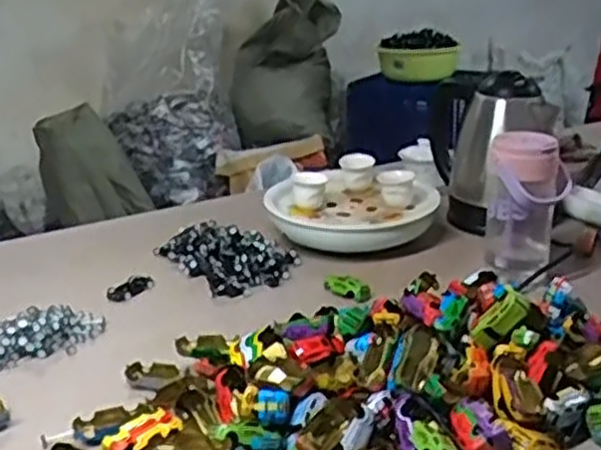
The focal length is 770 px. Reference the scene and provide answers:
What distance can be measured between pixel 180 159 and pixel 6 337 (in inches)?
67.50

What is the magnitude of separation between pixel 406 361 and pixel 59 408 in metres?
0.33

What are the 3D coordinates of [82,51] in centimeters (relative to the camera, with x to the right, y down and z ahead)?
(-70.9, -56.6, 255.2)

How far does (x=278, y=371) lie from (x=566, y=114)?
2.33 meters

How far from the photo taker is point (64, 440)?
69.7 cm

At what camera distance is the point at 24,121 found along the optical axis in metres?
2.60

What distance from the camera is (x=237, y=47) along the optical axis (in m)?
2.66

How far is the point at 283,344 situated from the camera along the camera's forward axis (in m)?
0.76

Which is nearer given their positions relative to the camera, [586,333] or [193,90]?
[586,333]

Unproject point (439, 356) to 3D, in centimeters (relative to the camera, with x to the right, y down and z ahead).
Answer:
(12.7, 12.2, 70.8)

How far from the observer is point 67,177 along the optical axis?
6.950 ft

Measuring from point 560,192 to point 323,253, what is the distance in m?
0.33

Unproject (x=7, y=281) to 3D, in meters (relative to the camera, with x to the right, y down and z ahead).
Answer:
(-0.389, 0.075, 1.046)

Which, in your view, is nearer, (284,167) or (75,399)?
(75,399)

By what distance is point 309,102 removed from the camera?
2.63 metres

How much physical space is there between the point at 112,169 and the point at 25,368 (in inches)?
57.64

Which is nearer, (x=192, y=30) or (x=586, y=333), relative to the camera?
(x=586, y=333)

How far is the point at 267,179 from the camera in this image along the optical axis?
5.975 ft

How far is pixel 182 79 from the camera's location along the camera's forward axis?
2.55 m

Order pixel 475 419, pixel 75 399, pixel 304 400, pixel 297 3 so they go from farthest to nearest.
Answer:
pixel 297 3 → pixel 75 399 → pixel 304 400 → pixel 475 419

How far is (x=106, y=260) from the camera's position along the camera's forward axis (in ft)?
3.57

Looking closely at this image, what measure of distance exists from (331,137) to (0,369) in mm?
1911

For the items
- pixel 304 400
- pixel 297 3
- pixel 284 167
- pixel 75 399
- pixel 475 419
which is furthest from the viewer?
pixel 297 3
